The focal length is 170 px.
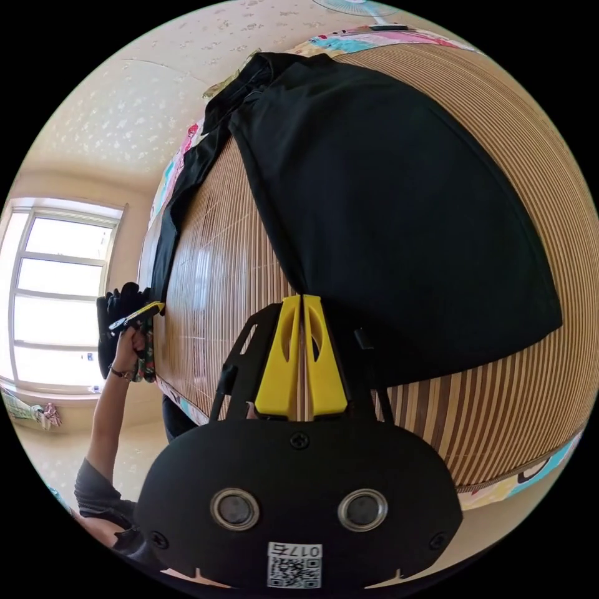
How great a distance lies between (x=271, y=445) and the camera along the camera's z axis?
1.69 inches

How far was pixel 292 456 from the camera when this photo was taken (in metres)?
0.040
